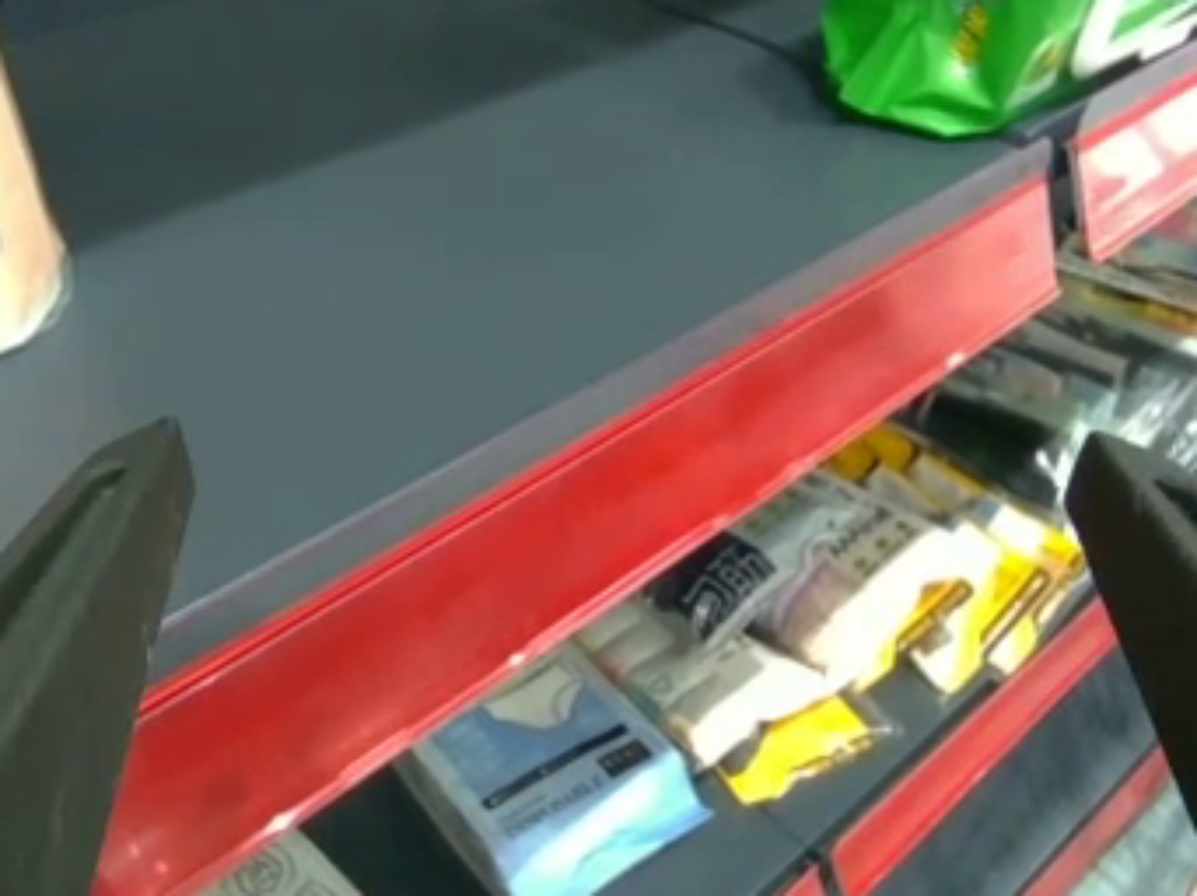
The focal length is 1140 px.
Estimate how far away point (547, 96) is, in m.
0.38
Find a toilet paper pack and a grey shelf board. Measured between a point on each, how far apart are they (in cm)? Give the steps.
Toilet paper pack: pixel (547, 778), depth ≈ 61.3 cm
Grey shelf board: pixel (449, 190), depth ≈ 33.4 cm
Offset across the image ≈ 23.9 cm
Depth offset = 61.3 - 33.4 = 27.9 cm
Total distance = √(offset across the image² + depth offset²) = √(23.9² + 27.9²) = 36.7 cm
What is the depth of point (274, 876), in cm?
56.6
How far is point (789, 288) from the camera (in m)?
0.29
